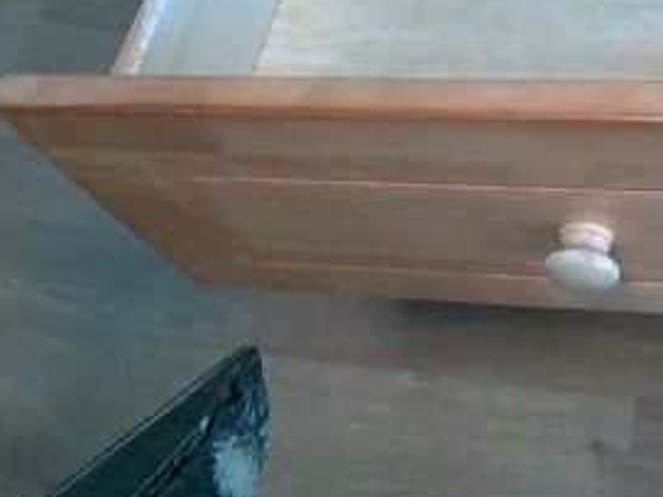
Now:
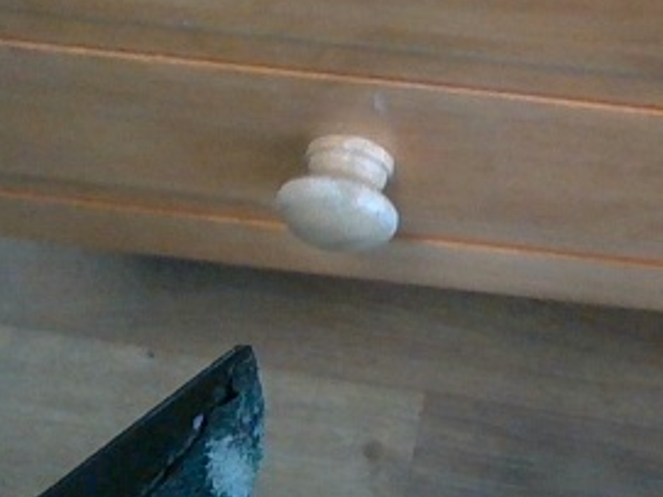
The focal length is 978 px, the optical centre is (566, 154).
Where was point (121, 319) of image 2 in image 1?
[392, 350]
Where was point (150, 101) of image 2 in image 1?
[464, 210]
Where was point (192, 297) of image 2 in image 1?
[444, 330]
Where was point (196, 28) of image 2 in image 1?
[497, 170]
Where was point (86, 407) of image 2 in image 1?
[374, 420]
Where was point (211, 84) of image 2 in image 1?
[503, 198]
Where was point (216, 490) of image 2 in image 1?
on the gripper
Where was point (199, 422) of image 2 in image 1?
on the gripper
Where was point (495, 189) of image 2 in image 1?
out of view
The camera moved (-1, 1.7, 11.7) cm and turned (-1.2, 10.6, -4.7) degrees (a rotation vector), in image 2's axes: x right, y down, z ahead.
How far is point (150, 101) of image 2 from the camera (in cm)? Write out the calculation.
In image 1: (464, 210)
Lens distortion: small
With the camera's turn undone = (464, 210) rotated by (1.2, -10.6, 4.7) degrees = (272, 175)
Shift in x = 272 − 150 = 122 px
Pixels from centre = 272 − 566 = -294 px
Depth = (focal length × move right − pixels from centre × move ahead) / shift = (978 × (-1) − (-294) × 11.7) / 122 = (-978 − (-3439.8)) / 122 = 2461.8 / 122 = 20.2 cm
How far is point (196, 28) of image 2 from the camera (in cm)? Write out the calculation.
In image 1: (497, 170)
Lens distortion: small
With the camera's turn undone = (497, 170) rotated by (1.2, -10.6, 4.7) degrees = (311, 136)
Shift in x = 311 − 196 = 115 px
Pixels from centre = 311 − 566 = -255 px
Depth = (focal length × move right − pixels from centre × move ahead) / shift = (978 × (-1) − (-255) × 11.7) / 115 = (-978 − (-2983.5)) / 115 = 2005.5 / 115 = 17.4 cm
